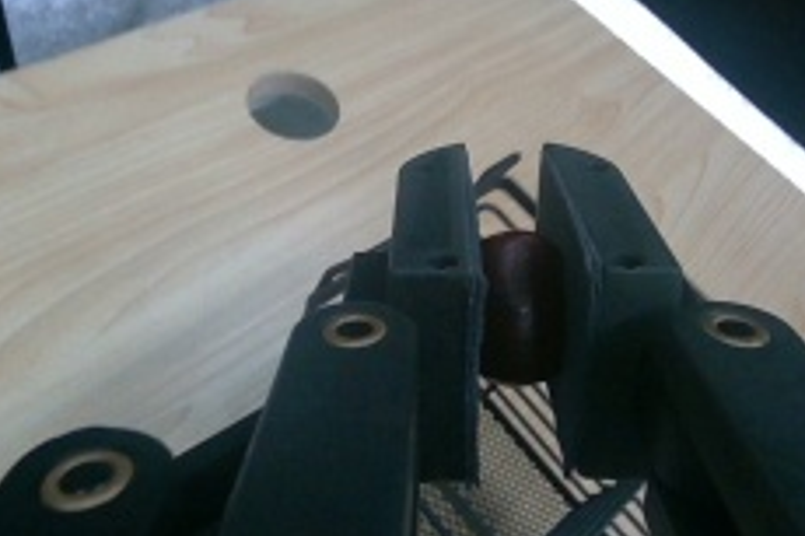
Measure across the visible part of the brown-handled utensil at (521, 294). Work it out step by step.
Real size ≈ 1.8 cm
Endpoints: (521, 232), (521, 383)
Apparent size = 383 − 232 = 151 px
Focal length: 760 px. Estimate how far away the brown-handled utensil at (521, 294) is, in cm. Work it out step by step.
Depth = focal length × real size ÷ apparent size = 760 × 1.8 ÷ 151 = 9.1 cm
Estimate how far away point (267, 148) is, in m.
0.387
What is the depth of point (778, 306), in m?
0.429
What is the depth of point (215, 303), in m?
0.326
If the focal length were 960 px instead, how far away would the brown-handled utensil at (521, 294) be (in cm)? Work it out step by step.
Depth = focal length × real size ÷ apparent size = 960 × 1.8 ÷ 151 = 11.4 cm
